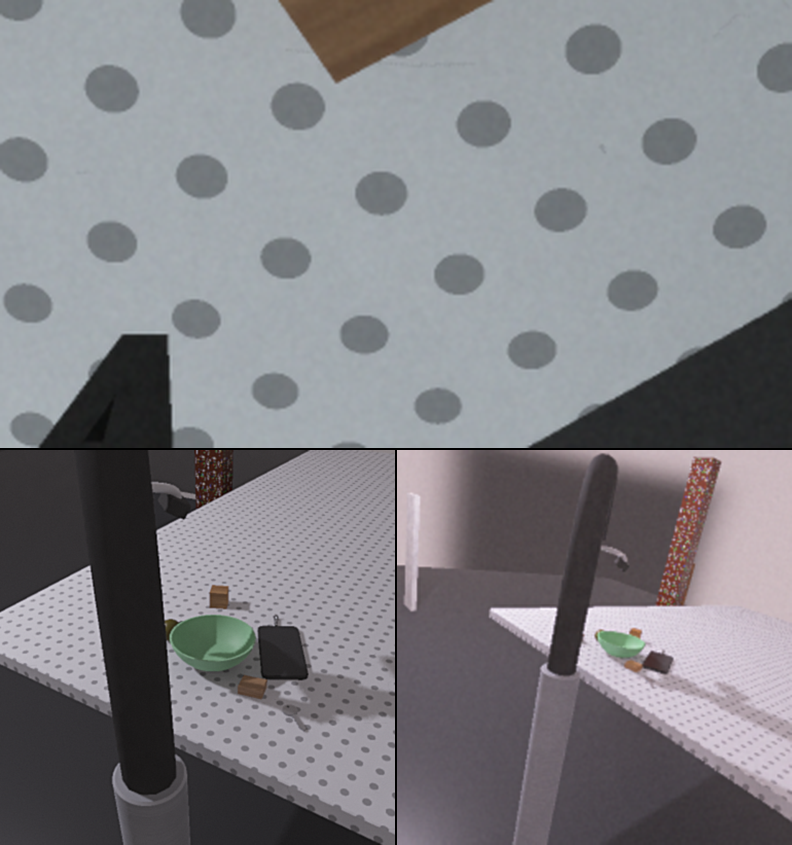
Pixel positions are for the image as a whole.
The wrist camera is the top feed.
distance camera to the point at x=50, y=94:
262 mm
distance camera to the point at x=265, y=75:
260 mm
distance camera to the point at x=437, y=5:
227 mm
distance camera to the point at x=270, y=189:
275 mm
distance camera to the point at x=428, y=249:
284 mm
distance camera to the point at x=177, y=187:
275 mm
